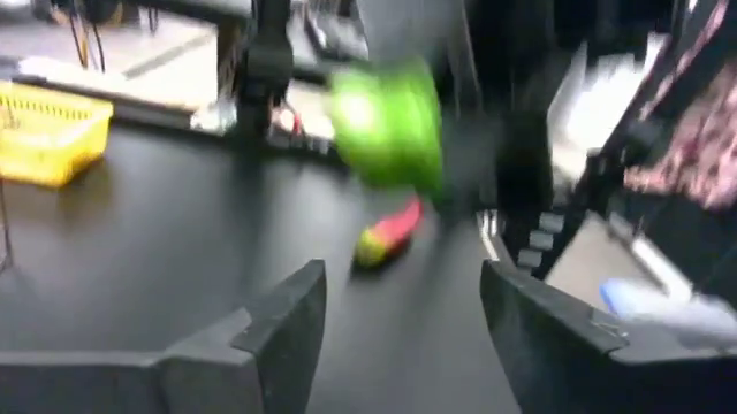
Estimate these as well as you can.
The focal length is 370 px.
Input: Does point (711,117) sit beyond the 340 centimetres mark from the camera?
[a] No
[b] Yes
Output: [a]
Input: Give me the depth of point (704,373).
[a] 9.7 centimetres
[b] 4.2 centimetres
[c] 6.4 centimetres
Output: [b]
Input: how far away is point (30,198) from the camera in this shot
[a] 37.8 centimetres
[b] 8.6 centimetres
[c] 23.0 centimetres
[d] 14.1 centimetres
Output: [a]
